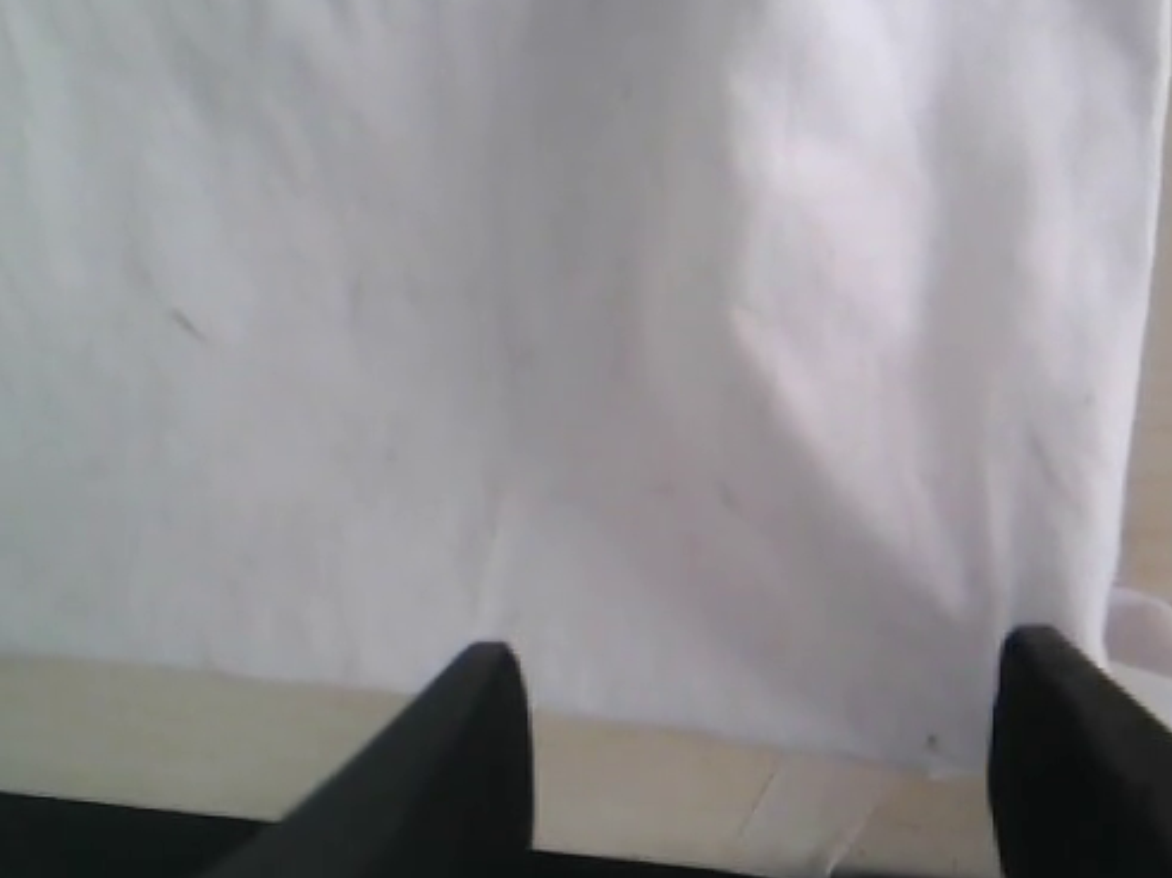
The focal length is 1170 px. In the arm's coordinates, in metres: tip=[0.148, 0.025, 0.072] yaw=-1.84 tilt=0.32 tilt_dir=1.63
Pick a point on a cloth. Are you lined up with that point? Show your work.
Cloth: at (619, 280)
Spot straight below the gripper: (862, 512)
Error right in the image ≈ -0.048 m
Error up in the image ≈ 0.018 m
Image right, in the arm's axes = (cos(yaw), sin(yaw)) = (cos(-1.84), sin(-1.84)) = (-0.266, -0.964)
Image up, in the arm's axes = (-sin(yaw), cos(yaw)) = (0.964, -0.266)
Move = error right · image right + error up · image up = -0.048 · (-0.266, -0.964) + 0.018 · (0.964, -0.266) = (0.030, 0.041) m
Goal = tip + move = (0.148, 0.025) + (0.030, 0.041) = (0.178, 0.066) m
Length of the move = √(0.030² + 0.041²) = 0.051 m
Lined up (within 0.02 m)? 0.051 ≥ 0.02, so no
